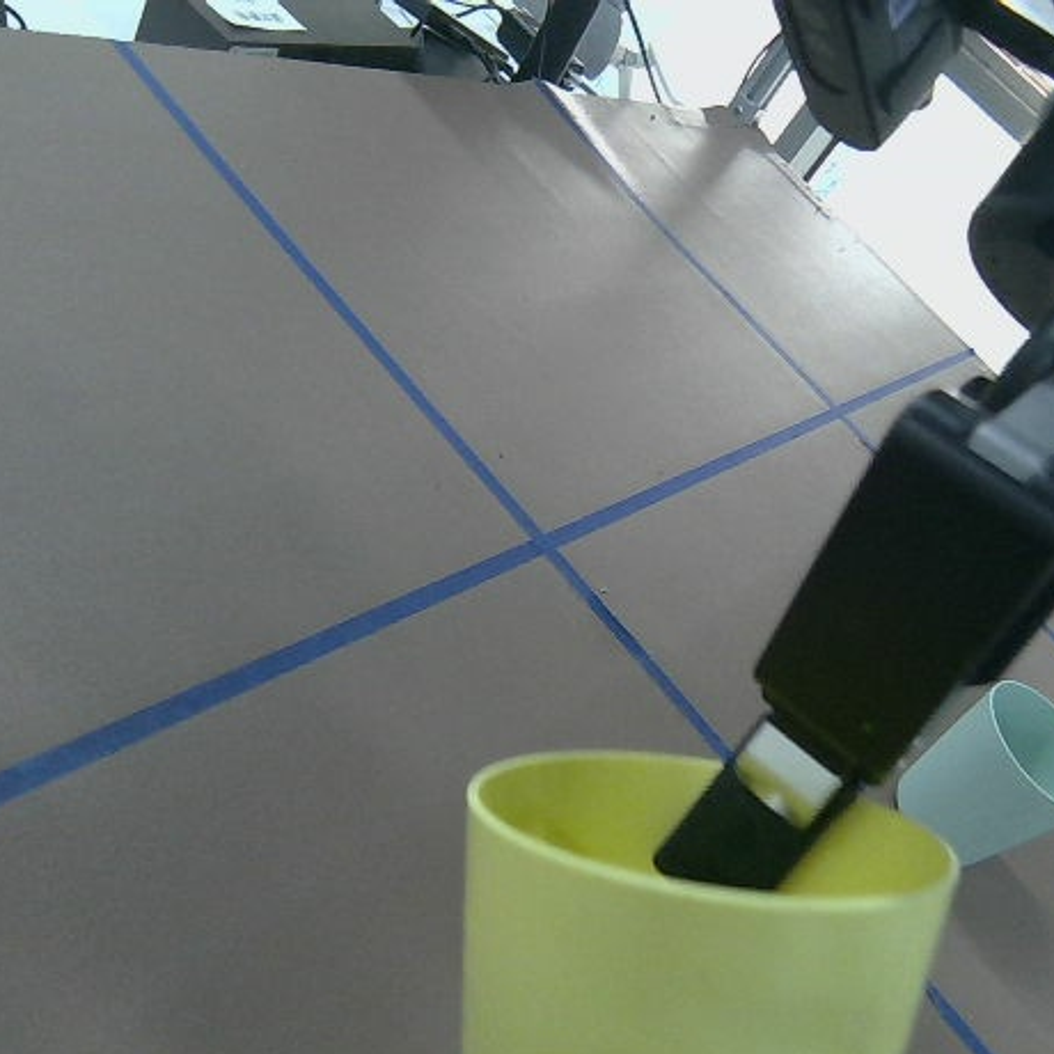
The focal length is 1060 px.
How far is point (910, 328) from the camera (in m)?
1.105
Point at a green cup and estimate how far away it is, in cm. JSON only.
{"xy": [624, 984], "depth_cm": 15.3}
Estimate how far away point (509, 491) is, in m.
0.562
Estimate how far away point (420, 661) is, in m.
0.454
